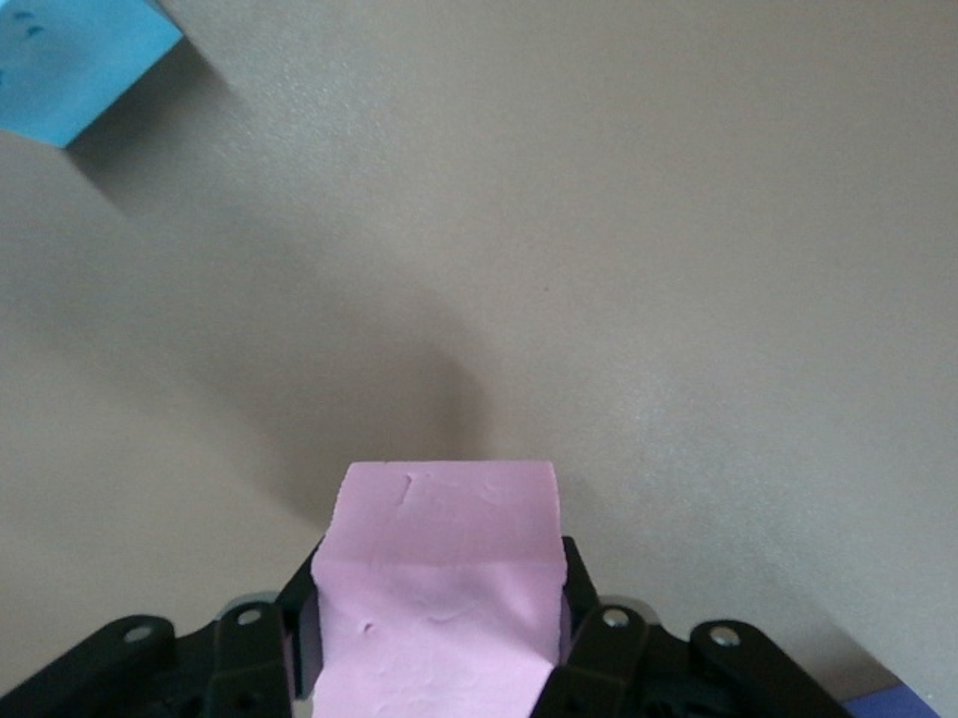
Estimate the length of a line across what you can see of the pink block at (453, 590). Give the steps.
Real span: about 5.4 cm
Opposite edges: (319, 590), (560, 590)
Span in the image = 560 - 319 = 241 px
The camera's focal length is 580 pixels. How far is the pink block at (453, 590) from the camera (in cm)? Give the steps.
Depth = focal length * real span / span in the image = 580 * 5.4 / 241 = 13.0 cm
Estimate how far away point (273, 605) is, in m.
0.119
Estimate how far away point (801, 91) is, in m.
0.210
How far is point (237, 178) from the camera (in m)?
0.210
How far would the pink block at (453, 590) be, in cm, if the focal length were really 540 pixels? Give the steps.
Depth = focal length * real span / span in the image = 540 * 5.4 / 241 = 12.1 cm
